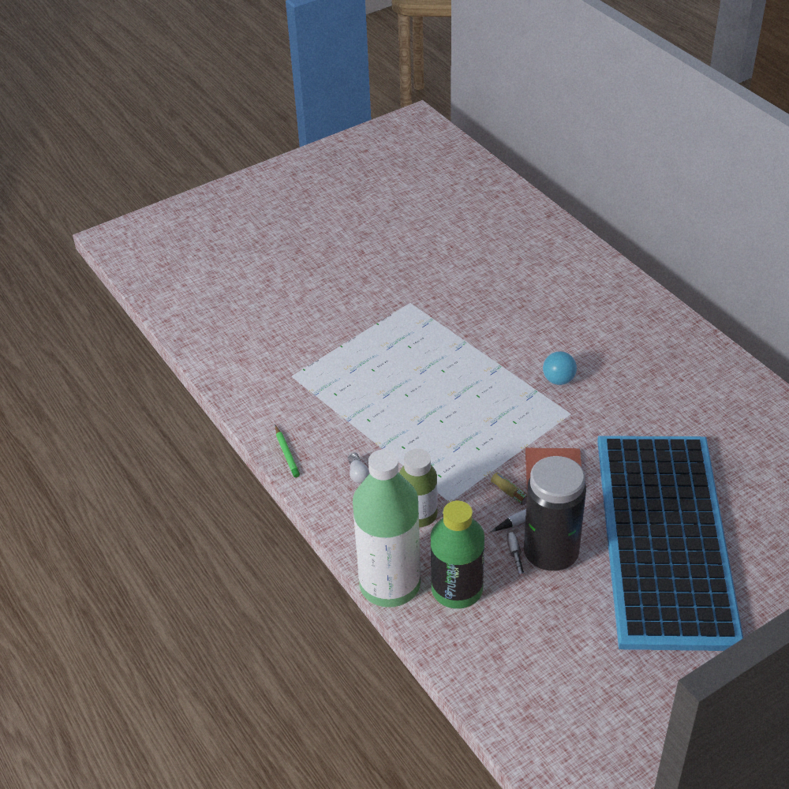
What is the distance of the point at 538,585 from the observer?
1.426 m

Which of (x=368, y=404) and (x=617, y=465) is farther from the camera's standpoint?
(x=368, y=404)

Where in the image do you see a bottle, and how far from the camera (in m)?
(387,533), 1.323 m

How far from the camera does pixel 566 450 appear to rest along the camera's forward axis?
156.1cm

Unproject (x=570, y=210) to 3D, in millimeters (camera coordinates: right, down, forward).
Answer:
(276, -288, 2021)

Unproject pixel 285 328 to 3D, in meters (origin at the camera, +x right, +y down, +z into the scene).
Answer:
(-0.148, -0.089, 1.744)

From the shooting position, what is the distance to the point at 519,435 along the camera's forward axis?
62.58 inches

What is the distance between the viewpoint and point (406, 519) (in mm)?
1319

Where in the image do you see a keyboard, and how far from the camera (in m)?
[667, 545], 1.439 m

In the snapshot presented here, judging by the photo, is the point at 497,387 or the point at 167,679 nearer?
the point at 497,387

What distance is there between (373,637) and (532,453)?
86.4 centimetres

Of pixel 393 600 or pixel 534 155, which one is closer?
pixel 393 600

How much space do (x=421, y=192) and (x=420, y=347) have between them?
346mm

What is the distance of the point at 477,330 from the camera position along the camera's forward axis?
5.675 ft

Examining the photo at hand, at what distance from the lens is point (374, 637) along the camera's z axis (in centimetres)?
231.7

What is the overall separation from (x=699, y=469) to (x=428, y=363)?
0.380 meters

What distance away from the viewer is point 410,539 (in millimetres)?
1346

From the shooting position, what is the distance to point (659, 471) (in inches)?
59.79

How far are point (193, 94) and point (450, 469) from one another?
93.44 inches
